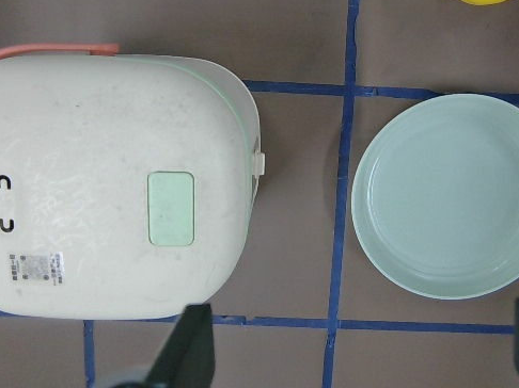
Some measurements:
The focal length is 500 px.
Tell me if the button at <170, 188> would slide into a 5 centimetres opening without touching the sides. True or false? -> true
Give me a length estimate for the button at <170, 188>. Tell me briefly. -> Somewhere around 4.4 centimetres.
